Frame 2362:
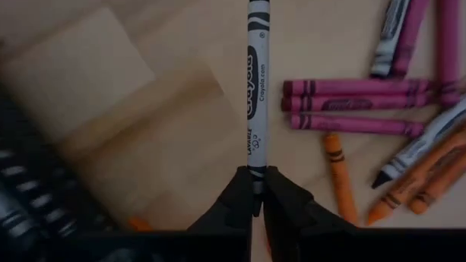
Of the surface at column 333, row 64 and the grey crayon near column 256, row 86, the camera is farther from the surface at column 333, row 64.
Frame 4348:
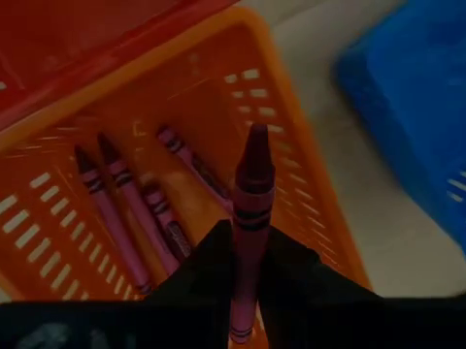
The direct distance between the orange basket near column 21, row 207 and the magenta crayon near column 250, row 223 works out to 100 mm.
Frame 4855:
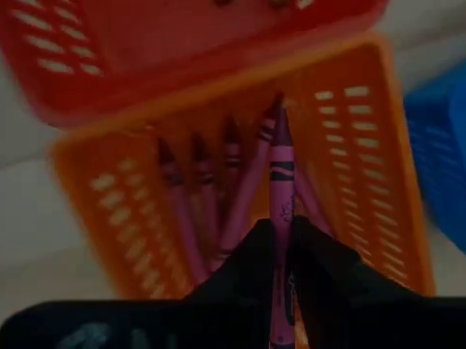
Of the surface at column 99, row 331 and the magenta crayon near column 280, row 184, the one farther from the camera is the magenta crayon near column 280, row 184.
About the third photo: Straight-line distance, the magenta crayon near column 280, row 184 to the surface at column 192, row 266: 87 mm.
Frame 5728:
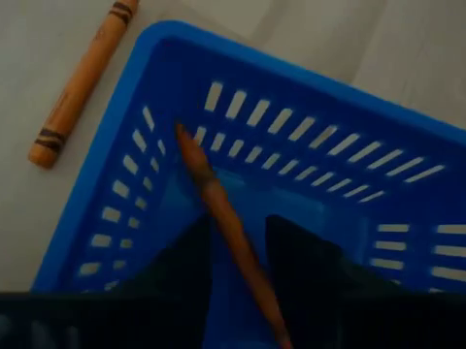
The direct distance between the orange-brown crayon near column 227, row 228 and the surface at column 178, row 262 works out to 47 mm.
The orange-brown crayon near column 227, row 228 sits 115 mm from the camera.
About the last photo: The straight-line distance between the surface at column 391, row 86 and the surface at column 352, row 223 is 73 mm.
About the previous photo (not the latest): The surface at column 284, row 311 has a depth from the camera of 92 mm.
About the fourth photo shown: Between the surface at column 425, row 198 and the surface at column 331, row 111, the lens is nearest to the surface at column 331, row 111.
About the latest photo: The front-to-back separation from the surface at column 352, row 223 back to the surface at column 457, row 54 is 36 mm.
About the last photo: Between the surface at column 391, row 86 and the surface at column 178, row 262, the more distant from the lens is the surface at column 391, row 86.
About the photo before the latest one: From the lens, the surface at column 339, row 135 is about 135 mm away.
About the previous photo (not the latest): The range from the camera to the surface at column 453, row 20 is 157 mm.
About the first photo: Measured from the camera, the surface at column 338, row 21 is 129 mm away.
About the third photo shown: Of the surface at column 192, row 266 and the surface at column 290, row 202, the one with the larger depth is the surface at column 192, row 266.
